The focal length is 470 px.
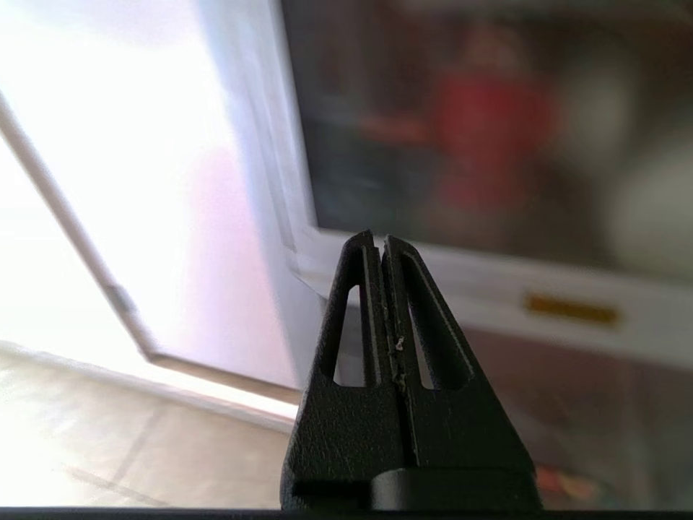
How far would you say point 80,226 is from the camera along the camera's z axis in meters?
1.074

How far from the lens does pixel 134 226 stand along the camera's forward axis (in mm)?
1000

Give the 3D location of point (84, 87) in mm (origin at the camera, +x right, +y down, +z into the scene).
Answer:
(-438, -290, 781)

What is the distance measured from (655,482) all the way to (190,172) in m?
0.854

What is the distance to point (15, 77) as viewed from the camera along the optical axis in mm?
823

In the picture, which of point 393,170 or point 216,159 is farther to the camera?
point 216,159

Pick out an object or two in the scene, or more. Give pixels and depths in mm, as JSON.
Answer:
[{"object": "door", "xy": [525, 129], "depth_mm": 372}]

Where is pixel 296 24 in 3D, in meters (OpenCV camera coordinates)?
(-0.039, -0.186, 0.371)

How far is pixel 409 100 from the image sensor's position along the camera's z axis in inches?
15.17

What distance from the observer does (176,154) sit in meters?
0.815

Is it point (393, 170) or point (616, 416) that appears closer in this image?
point (393, 170)

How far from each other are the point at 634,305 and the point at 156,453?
1.341m

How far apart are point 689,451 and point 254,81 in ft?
2.117

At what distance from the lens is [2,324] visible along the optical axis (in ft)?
5.205

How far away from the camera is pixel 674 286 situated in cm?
42.0

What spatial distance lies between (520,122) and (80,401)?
5.328 ft

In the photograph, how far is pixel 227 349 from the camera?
1243 millimetres
